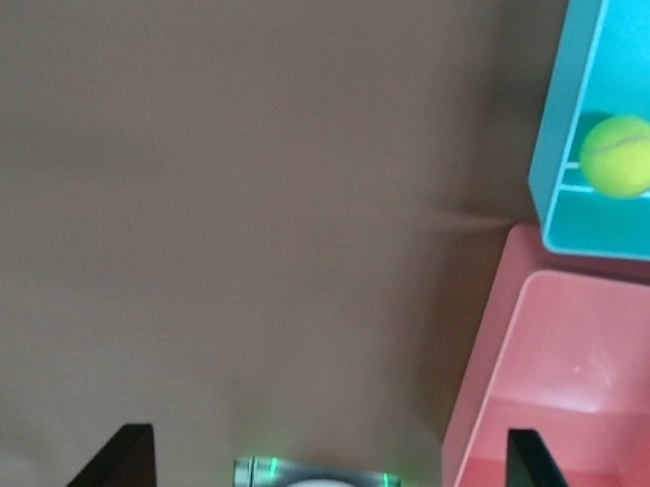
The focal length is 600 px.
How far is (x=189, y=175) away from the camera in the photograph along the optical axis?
0.524 m

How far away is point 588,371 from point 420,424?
0.566 ft

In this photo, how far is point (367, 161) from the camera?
0.508 m

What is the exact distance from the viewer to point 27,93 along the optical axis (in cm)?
51.3

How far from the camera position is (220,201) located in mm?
529

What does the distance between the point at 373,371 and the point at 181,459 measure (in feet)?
0.703

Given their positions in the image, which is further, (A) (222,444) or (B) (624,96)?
(A) (222,444)

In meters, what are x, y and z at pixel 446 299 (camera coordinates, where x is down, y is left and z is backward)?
(0.051, -0.112, -0.543)

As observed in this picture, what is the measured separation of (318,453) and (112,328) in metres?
0.234

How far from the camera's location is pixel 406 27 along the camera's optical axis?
1.534ft

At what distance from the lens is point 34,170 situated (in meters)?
0.533

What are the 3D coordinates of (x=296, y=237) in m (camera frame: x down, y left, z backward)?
(-0.006, 0.024, -0.535)

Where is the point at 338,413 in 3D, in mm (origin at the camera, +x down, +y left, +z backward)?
(166, -14, -593)

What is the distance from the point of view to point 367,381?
0.580 m

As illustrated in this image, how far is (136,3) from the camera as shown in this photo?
48.1 centimetres

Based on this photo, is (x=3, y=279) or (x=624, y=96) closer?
(x=624, y=96)

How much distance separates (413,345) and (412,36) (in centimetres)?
27.9

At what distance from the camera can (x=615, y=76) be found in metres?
0.451

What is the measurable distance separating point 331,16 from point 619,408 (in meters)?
0.460

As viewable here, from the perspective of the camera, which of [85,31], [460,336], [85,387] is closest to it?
[85,31]

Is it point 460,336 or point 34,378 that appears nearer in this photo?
point 460,336

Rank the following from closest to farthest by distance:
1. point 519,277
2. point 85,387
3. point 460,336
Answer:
point 519,277, point 460,336, point 85,387

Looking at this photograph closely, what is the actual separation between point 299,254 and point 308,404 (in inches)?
6.08
